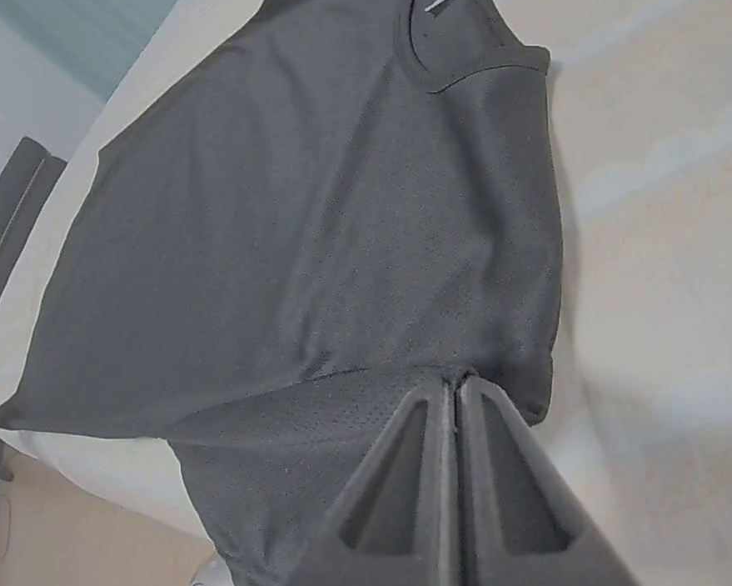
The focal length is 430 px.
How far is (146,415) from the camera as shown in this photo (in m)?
0.248

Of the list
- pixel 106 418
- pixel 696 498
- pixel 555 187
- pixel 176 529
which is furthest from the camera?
pixel 106 418

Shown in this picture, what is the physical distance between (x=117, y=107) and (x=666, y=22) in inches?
39.18

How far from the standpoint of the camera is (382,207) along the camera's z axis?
18.3cm

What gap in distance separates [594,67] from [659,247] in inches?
3.56

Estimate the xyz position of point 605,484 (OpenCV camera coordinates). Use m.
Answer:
(0.062, 0.056, 0.108)

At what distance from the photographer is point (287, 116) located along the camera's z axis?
267 millimetres

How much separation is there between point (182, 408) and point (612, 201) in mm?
222

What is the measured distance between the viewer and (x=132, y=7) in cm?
168.1

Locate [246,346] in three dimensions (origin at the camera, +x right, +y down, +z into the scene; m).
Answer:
(-0.056, 0.026, 0.211)

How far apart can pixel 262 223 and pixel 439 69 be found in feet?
0.415

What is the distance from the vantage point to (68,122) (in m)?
2.131

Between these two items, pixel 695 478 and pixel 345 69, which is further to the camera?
pixel 345 69

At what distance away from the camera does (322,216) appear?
8.17 inches

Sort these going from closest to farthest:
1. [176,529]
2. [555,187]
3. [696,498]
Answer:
1. [696,498]
2. [555,187]
3. [176,529]

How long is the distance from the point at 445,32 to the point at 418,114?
6.8 centimetres

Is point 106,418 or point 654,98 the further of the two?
point 106,418

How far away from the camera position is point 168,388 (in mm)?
242

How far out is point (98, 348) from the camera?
32.2 cm

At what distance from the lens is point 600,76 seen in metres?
0.146

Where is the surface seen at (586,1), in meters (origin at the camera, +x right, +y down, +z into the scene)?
(0.108, -0.140, 0.161)

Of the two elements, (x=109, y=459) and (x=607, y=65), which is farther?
(x=109, y=459)

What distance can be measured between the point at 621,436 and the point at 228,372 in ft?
0.557
